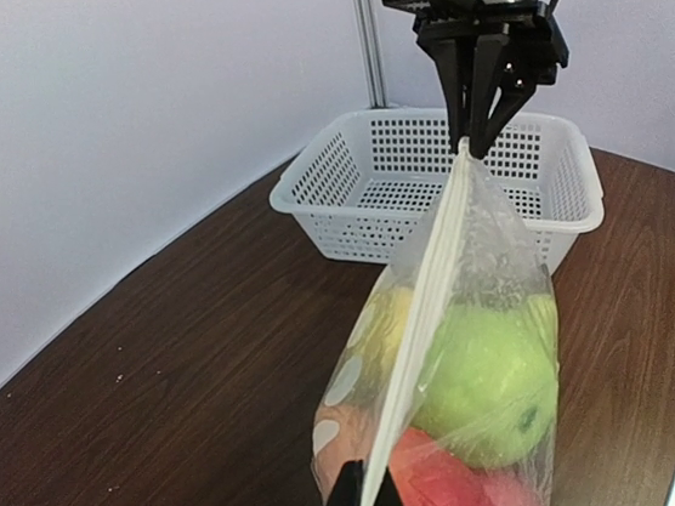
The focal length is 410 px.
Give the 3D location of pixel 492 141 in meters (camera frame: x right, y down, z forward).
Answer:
(0.101, -0.074, 0.249)

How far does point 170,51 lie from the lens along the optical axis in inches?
21.57

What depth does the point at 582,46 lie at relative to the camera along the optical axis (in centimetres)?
55.6

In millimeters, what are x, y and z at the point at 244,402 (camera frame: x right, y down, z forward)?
(-91, 143, 370)

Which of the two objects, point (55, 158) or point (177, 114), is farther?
point (177, 114)

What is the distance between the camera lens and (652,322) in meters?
0.33

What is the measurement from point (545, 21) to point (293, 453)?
0.37 metres

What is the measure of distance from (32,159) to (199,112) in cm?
28.0

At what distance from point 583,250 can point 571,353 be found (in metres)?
0.16

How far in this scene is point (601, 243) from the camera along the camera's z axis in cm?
43.1

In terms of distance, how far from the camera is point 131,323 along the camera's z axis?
489mm

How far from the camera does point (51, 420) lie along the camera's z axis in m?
0.38

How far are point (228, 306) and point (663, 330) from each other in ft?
1.60

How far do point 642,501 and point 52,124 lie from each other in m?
0.77

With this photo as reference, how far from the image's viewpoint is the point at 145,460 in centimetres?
33.2

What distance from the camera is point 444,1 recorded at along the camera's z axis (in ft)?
0.61

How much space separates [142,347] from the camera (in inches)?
17.79

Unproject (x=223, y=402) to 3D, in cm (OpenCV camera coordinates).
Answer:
(-11.3, 14.5, 37.3)

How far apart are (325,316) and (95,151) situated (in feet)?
1.35

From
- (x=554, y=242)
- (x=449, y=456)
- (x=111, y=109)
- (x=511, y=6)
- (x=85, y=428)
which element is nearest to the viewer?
(x=449, y=456)

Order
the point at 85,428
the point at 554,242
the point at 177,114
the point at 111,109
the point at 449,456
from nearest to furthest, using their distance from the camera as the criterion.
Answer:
the point at 449,456, the point at 554,242, the point at 85,428, the point at 111,109, the point at 177,114

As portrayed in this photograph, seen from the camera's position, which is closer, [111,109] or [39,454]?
[39,454]

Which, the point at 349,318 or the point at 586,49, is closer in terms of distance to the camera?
the point at 349,318
